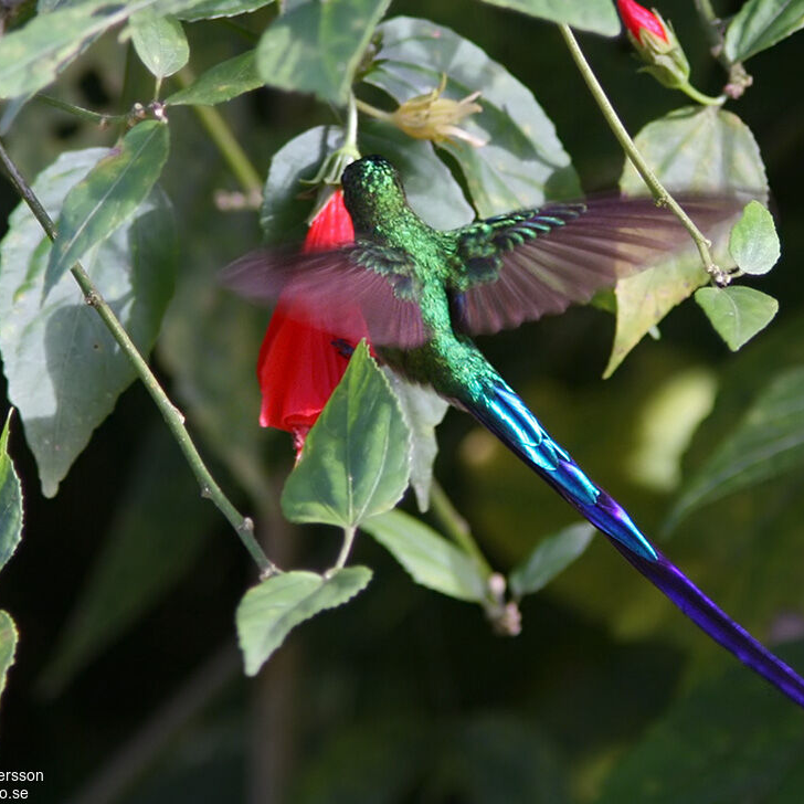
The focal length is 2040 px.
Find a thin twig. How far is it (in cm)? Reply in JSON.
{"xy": [134, 359], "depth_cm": 35.8}
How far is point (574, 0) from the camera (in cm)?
31.9
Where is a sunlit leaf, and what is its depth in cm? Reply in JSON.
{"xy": [70, 327], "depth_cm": 40.2}
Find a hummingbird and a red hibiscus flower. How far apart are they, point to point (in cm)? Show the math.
Hummingbird: pixel (490, 297), depth ~ 41.9 cm
Red hibiscus flower: pixel (304, 345), depth ~ 41.4 cm
Gap across the image ~ 3.9 cm
Depth gap = 41.9 - 41.4 = 0.5 cm
Distance = sqrt(gap across the image**2 + depth gap**2) = sqrt(3.9**2 + 0.5**2) = 3.9 cm
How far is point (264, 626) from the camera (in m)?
0.33
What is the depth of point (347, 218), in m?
0.41
